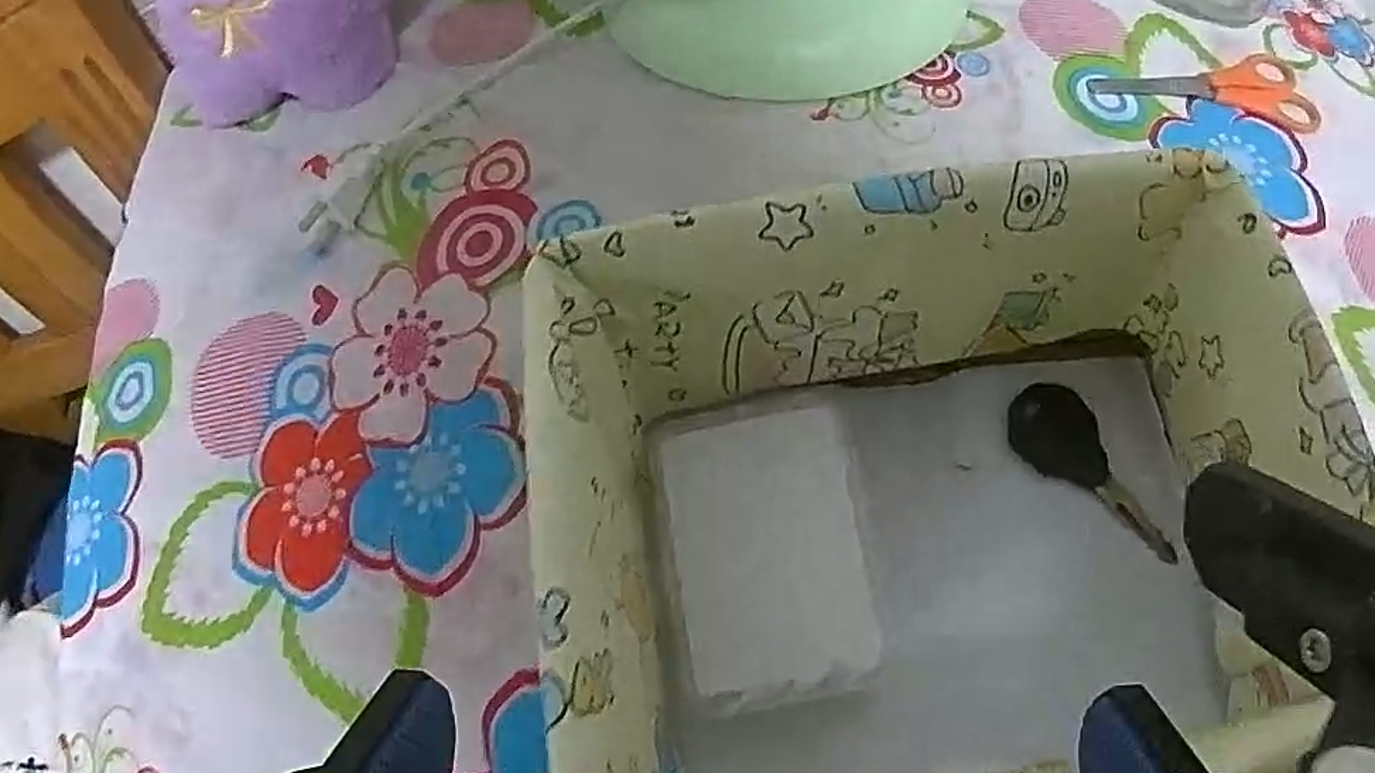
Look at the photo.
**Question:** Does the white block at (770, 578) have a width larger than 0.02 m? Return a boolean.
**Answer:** True

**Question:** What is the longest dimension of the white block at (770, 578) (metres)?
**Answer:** 0.081 m.

